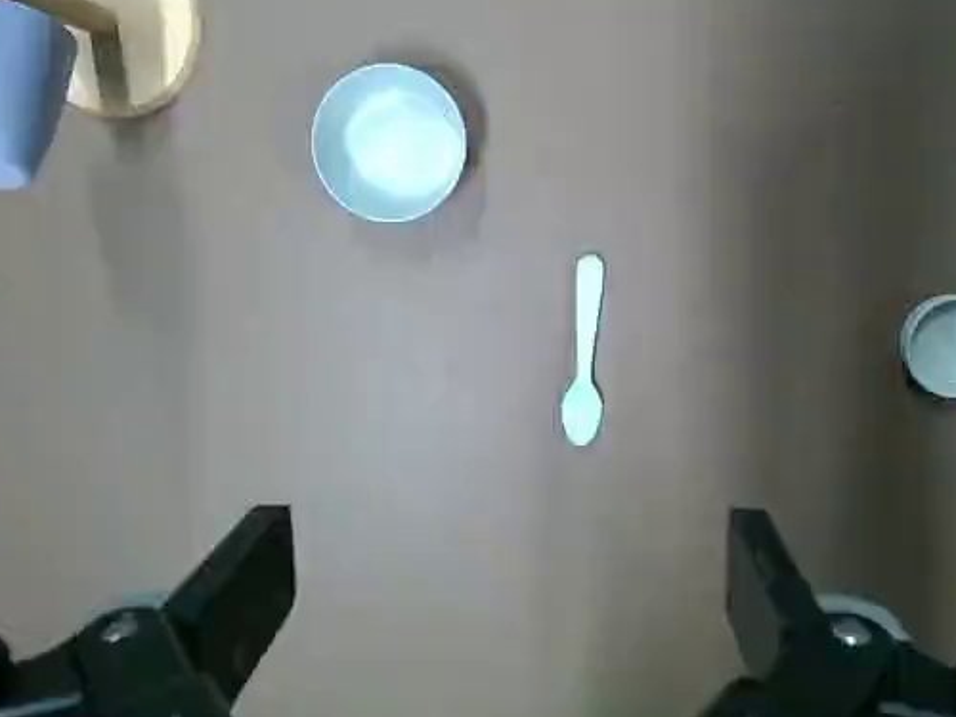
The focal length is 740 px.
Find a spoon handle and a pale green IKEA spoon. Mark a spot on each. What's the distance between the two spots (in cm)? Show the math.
Spoon handle: pixel (591, 270), depth ≈ 61.5 cm
Pale green IKEA spoon: pixel (582, 398), depth ≈ 62.6 cm
Offset across the image ≈ 10.8 cm
Depth offset = 62.6 − 61.5 = 1.1 cm
Straight-line distance = √(offset across the image² + depth offset²) = √(10.8² + 1.1²) = 10.9 cm
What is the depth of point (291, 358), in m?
0.638
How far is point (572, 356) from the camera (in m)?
0.626
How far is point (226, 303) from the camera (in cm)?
63.5
